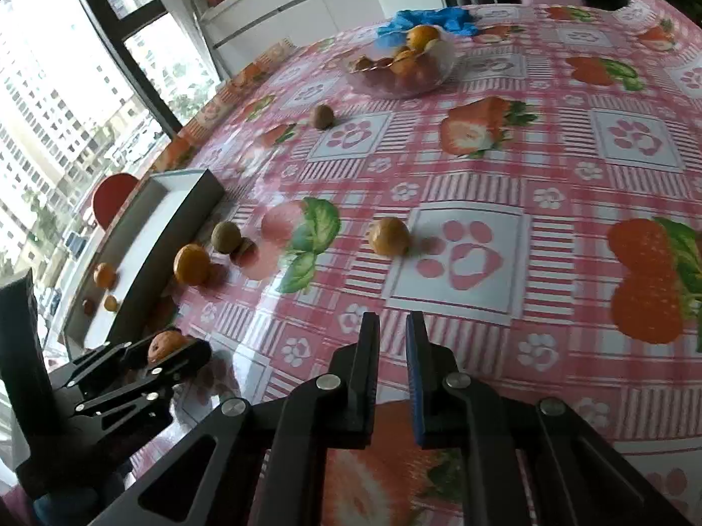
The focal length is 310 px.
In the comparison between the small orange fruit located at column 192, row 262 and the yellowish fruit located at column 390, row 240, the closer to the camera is the yellowish fruit.
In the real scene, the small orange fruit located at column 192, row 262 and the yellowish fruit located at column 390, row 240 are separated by seventeen centimetres, point to point.
